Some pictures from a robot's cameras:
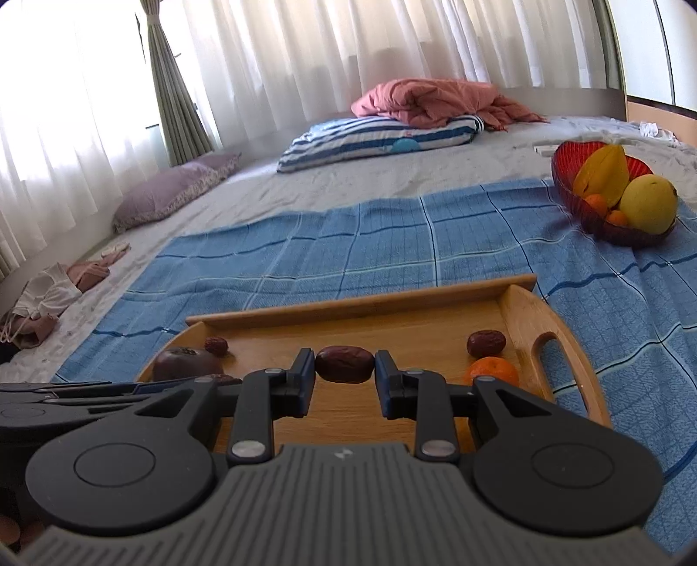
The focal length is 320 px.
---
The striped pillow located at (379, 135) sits 96.9 cm from the camera.
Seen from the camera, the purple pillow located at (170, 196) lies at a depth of 114.0 cm.
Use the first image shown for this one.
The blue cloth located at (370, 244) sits 43.8 cm from the camera.
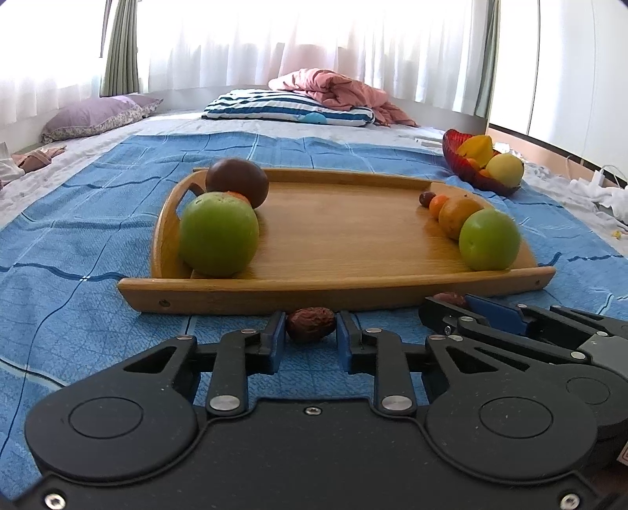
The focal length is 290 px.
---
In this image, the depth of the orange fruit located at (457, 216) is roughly 26.9 cm.
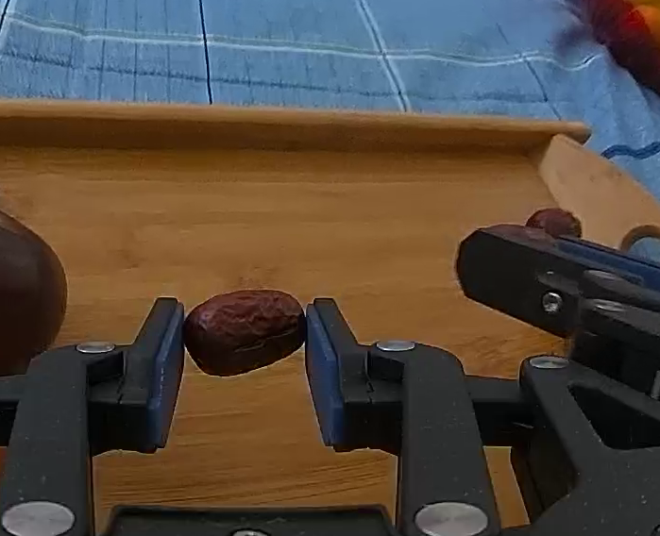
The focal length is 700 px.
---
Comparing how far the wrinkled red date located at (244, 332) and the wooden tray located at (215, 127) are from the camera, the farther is the wooden tray.
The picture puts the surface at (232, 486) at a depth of 20.6 cm.
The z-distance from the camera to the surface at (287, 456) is 21.8 cm.
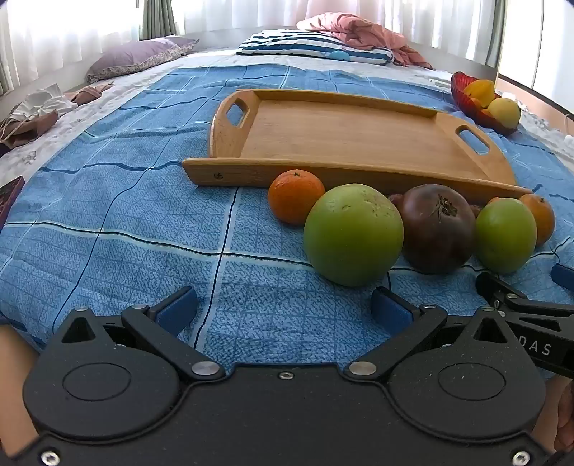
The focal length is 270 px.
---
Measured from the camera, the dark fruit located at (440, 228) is 14.7 cm away.
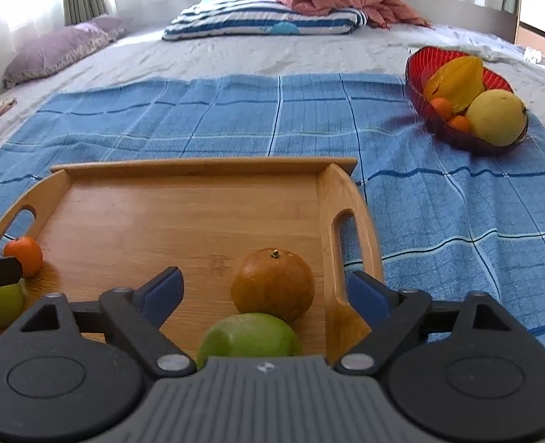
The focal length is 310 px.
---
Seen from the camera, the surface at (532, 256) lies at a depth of 23.0 cm.
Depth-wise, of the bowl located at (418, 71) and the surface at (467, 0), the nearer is the bowl located at (418, 71).
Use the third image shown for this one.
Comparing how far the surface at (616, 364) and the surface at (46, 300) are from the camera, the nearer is the surface at (616, 364).
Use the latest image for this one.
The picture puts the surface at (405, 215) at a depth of 27.6 cm.
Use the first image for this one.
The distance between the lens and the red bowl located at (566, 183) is 37.3 cm.
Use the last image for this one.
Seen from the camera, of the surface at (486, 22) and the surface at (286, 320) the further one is the surface at (486, 22).
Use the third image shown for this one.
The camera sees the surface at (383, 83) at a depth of 38.7 cm.
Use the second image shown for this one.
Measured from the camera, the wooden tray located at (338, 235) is 27.6 cm away.
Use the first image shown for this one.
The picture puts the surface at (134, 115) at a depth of 124.3 cm.
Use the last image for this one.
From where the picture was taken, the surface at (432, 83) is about 39.8 cm away.
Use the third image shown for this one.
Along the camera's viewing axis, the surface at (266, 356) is 15.5 cm out.
